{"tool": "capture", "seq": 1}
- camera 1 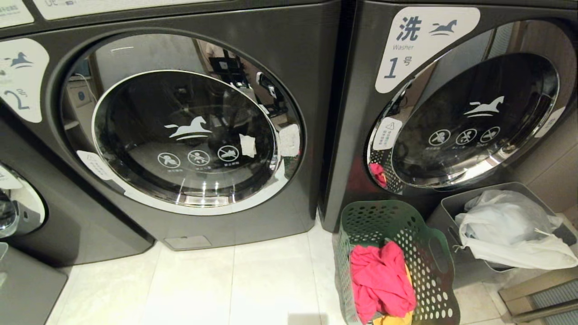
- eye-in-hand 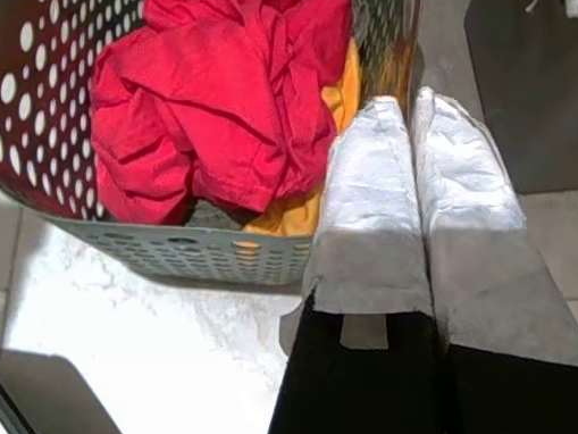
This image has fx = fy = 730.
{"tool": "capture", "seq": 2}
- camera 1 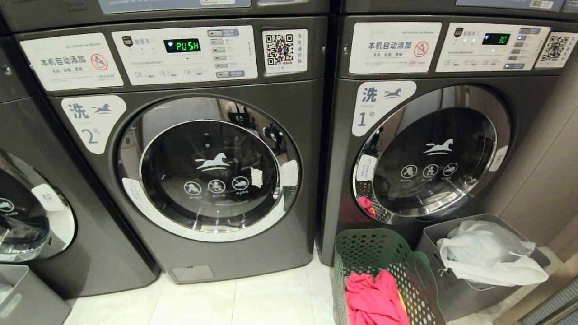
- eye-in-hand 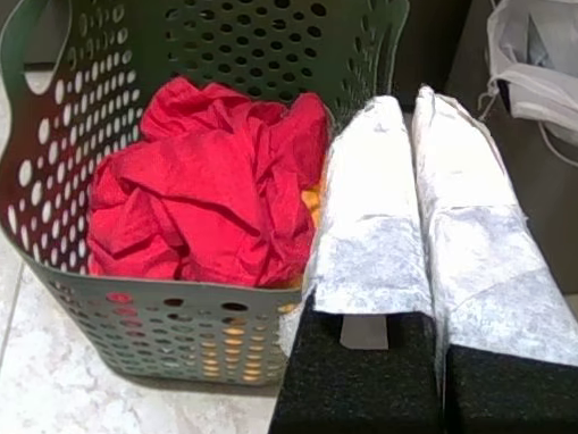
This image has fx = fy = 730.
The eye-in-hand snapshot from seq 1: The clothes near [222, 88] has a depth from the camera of 566 mm.
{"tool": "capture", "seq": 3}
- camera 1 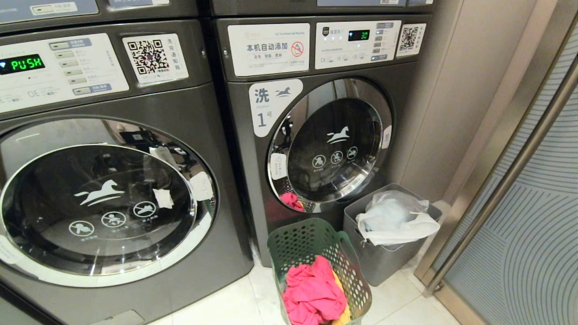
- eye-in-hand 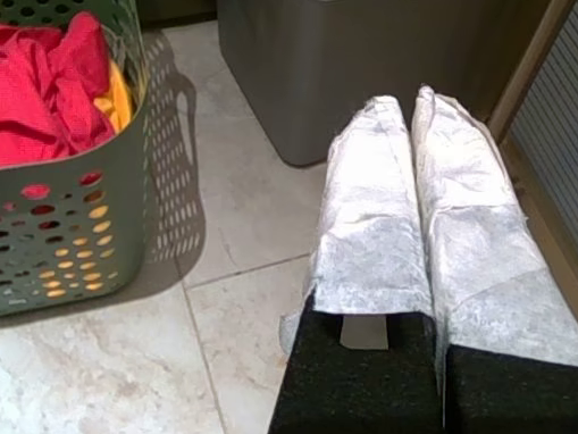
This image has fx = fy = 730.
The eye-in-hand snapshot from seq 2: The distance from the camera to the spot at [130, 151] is 695 mm.
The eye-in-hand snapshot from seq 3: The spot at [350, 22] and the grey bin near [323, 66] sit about 63 mm from each other.
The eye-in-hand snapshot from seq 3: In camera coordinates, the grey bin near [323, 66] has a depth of 737 mm.
